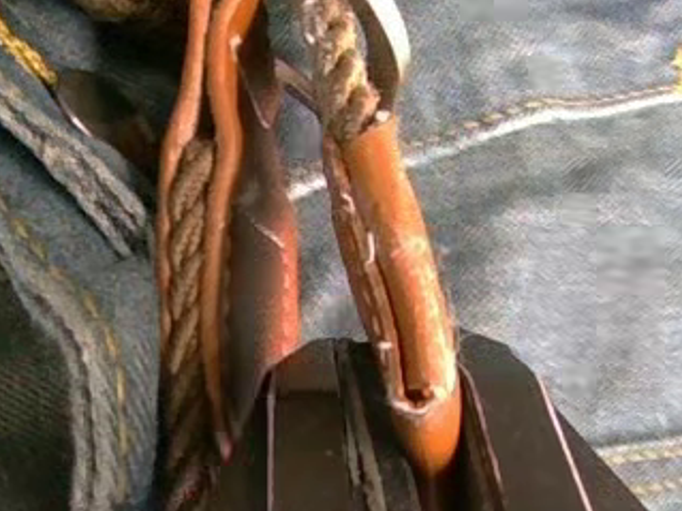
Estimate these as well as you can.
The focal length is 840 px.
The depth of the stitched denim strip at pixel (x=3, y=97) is 3.7 in.
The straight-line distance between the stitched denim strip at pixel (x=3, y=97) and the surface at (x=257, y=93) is 1.1 in.
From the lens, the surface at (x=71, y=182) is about 3.7 in away.
